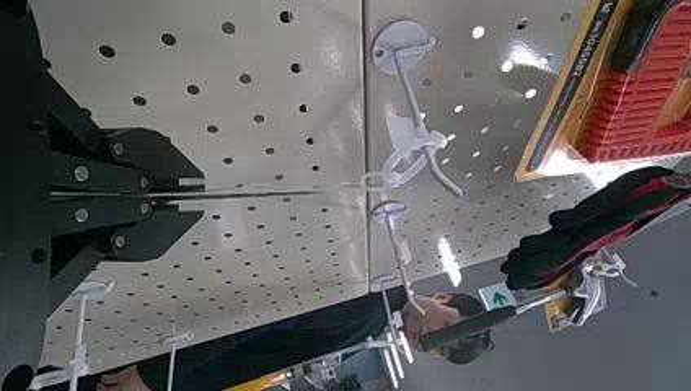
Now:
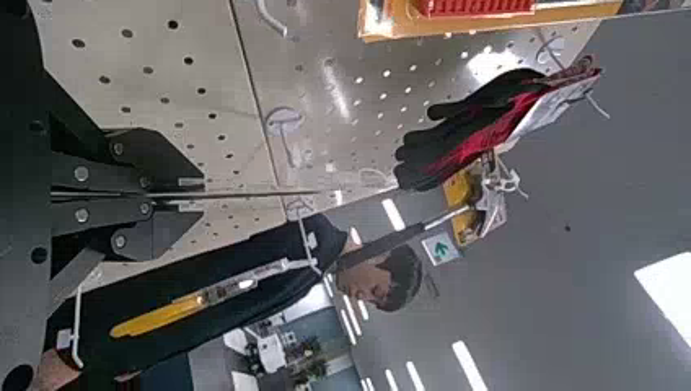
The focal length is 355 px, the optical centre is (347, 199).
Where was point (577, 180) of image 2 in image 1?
[665, 239]
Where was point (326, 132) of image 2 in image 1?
[426, 219]
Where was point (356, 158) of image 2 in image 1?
[448, 239]
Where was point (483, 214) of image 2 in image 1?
[581, 301]
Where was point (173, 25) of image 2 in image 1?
[310, 141]
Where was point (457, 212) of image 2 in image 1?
[552, 297]
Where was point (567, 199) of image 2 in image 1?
[653, 259]
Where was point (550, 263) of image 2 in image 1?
[631, 329]
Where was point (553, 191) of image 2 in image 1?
[634, 249]
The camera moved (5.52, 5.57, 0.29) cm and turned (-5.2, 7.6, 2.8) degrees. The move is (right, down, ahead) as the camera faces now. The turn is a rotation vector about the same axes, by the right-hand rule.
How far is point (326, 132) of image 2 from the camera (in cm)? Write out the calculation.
Same point in image 1: (426, 219)
Lens distortion: small
Without the rotation = (426, 219) rotated by (5.2, -7.6, -2.8) degrees = (378, 184)
Disparity in x = 378 - 326 = 52 px
Pixels from centre = 378 - 347 = 31 px
Depth = (focal length · move right - pixels from centre · move ahead) / disparity = (355 · 5.52 - 31 · 0.29) / 52 = (1959.6 - 8.99) / 52 = 1950.61 / 52 = 37.5 cm
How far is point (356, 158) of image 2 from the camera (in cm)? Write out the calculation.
Same point in image 1: (448, 239)
Lens distortion: small
Without the rotation = (448, 239) rotated by (5.2, -7.6, -2.8) degrees = (399, 202)
Disparity in y = 202 - 158 = 44 px
Pixels from centre = 202 - 199 = 3 px
Depth = (focal length · move down - pixels from centre · move ahead) / disparity = (355 · 5.57 - 3 · 0.29) / 44 = (1977.35 - 0.87) / 44 = 1976.48 / 44 = 44.9 cm
